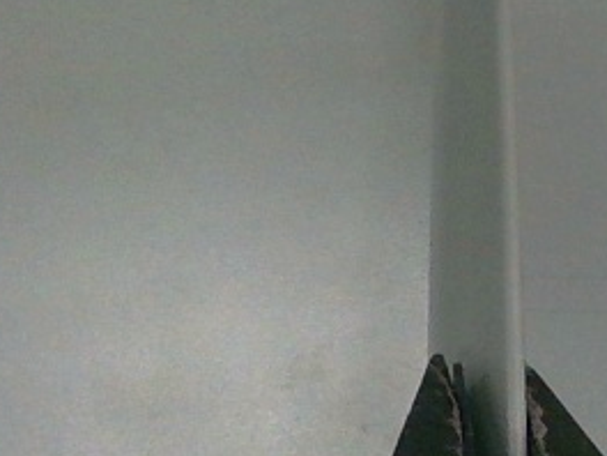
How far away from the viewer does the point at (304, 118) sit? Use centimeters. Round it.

approximately 12 cm

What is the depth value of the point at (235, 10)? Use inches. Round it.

approximately 5 in

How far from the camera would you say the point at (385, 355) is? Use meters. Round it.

approximately 0.11 m

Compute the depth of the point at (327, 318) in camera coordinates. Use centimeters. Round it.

approximately 11 cm

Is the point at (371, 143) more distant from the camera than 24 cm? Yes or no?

no

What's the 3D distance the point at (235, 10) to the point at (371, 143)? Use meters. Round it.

approximately 0.03 m

